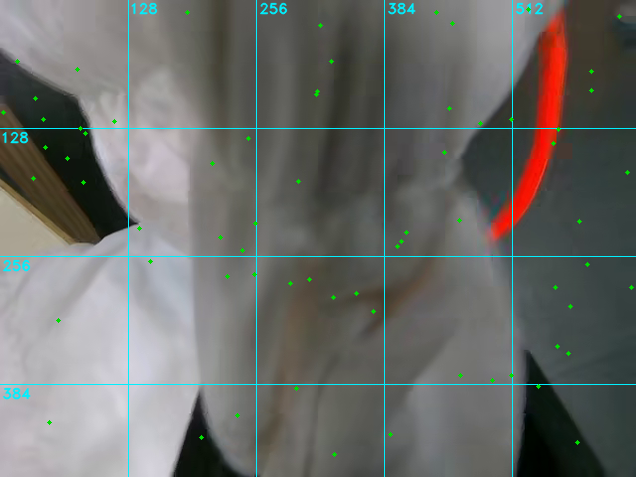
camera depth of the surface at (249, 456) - 63 mm
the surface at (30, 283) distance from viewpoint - 190 mm
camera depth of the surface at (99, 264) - 194 mm
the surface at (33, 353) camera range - 165 mm
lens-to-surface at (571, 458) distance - 61 mm
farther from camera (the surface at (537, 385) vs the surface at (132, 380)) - The surface at (132, 380)
